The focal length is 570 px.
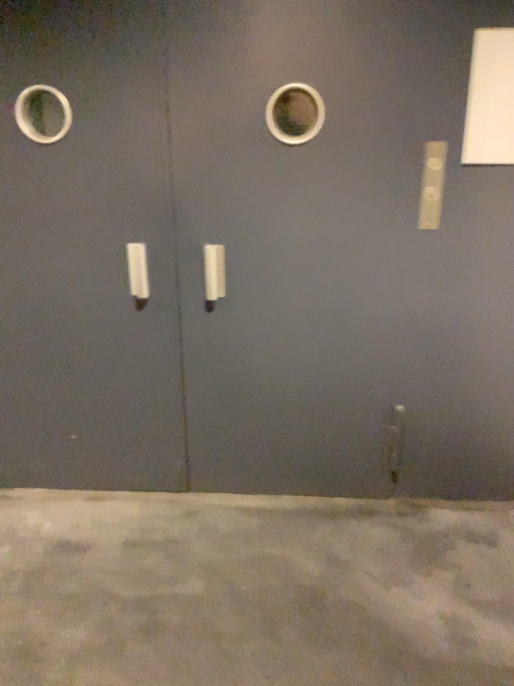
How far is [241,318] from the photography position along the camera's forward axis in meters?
2.27

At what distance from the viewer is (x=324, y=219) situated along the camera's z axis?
212 centimetres

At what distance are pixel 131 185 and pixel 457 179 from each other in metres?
1.18

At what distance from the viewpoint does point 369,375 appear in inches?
91.6

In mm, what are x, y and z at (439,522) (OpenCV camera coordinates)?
(744, 760, 2336)

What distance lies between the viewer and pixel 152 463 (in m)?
2.52

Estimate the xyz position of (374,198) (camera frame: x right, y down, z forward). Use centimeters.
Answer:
(43, -50, 208)

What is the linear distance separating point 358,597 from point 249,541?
0.47 m

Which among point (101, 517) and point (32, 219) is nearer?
point (32, 219)

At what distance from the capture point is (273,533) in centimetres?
227

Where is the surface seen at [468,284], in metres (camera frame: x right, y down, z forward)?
(0.81, -0.19, 2.18)

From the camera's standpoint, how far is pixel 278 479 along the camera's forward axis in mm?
2514

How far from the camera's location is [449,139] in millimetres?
2008

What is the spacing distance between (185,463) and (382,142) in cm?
153

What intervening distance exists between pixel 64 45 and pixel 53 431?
1.51 meters

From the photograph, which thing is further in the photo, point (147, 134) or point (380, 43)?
point (147, 134)

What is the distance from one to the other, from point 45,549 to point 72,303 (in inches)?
37.4

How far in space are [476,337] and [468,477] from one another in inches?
25.3

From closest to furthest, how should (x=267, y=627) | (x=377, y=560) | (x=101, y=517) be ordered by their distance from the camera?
(x=267, y=627)
(x=377, y=560)
(x=101, y=517)

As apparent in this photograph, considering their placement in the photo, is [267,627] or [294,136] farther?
[294,136]

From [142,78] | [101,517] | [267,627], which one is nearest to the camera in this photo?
[267,627]

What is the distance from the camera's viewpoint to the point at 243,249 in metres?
2.17

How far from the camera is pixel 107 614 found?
1894 millimetres
